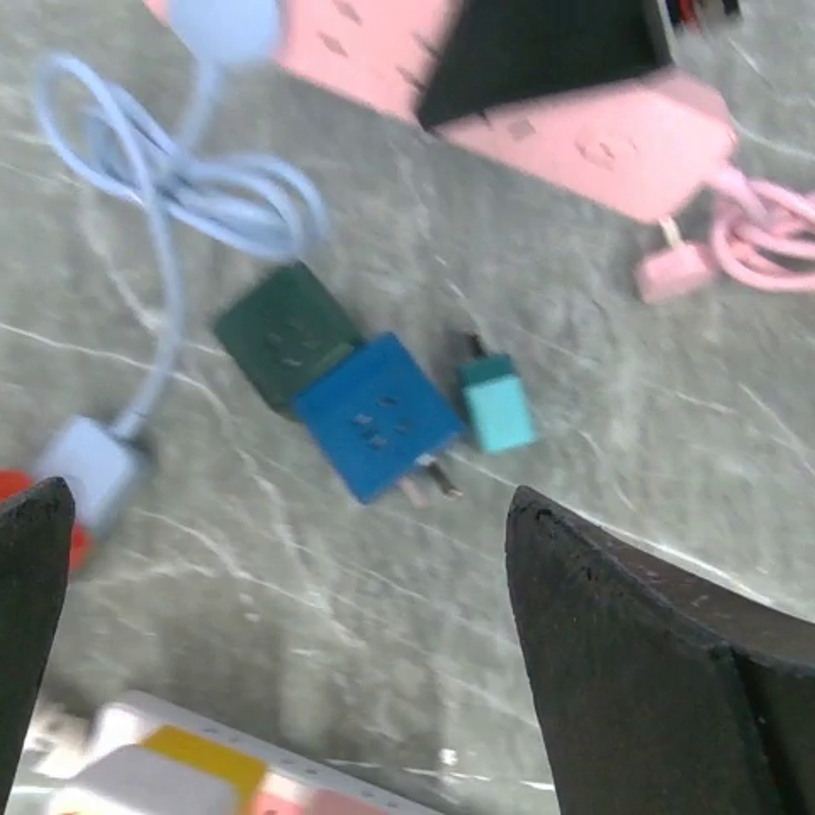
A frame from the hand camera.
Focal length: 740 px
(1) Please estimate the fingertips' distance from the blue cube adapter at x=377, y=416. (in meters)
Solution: 0.190 meters
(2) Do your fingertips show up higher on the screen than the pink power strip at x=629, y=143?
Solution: no
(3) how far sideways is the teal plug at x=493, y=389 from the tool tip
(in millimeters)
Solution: right 87 millimeters
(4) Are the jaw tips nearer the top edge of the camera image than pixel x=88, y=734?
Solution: yes
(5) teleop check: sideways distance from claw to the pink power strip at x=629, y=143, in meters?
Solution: right 0.111 meters
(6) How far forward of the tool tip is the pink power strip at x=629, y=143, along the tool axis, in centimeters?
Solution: 15.0 centimeters
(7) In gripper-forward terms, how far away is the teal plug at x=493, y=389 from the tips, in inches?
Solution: 5.8 inches
